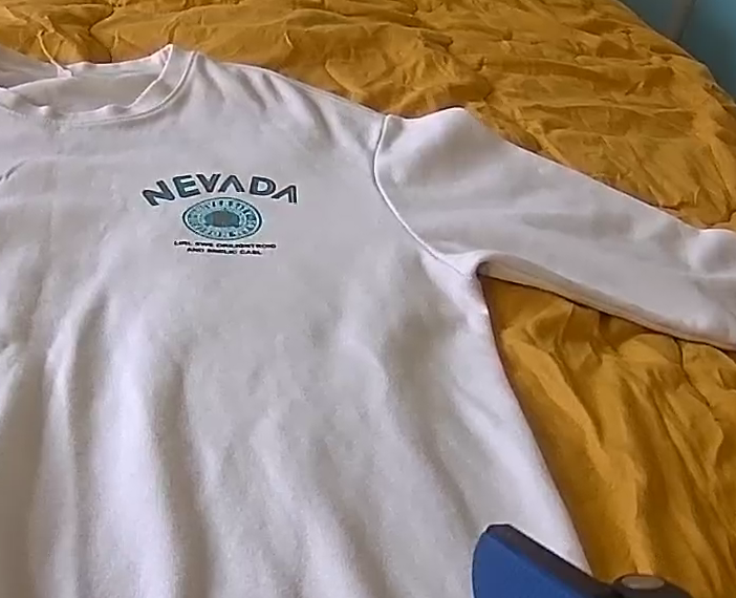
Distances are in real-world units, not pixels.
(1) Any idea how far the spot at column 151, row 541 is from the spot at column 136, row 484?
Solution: 3.1 cm
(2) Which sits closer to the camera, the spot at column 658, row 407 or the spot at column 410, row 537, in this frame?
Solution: The spot at column 410, row 537
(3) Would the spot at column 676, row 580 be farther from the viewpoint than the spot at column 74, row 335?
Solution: No
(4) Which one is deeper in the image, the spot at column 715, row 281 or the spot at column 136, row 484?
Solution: The spot at column 715, row 281
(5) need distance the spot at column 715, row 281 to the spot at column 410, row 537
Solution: 33.2 cm
